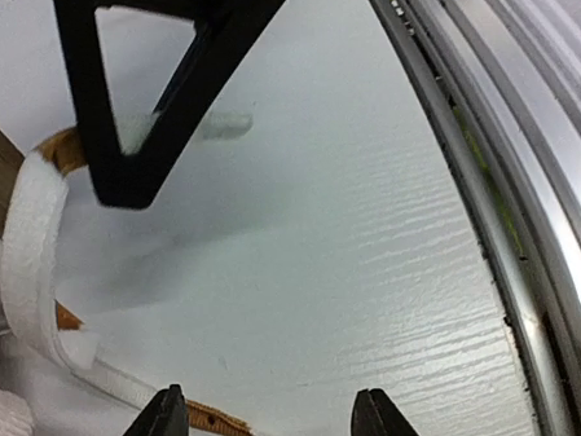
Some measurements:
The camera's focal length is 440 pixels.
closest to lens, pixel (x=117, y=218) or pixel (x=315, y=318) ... pixel (x=315, y=318)
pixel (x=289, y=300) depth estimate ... 172 millimetres
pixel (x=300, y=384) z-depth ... 157 millimetres
